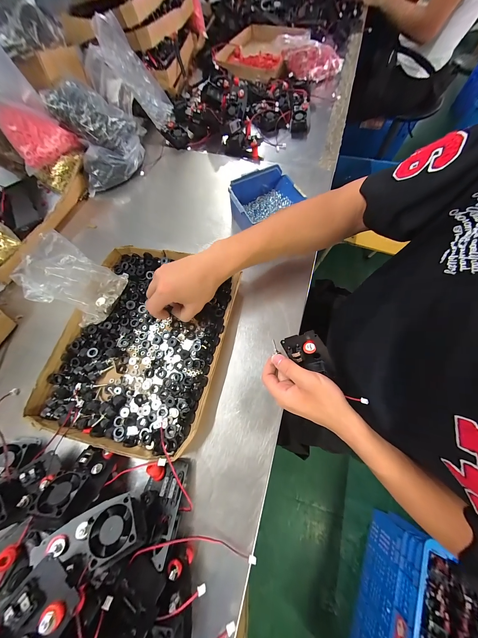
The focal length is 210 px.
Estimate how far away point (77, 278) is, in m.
0.290
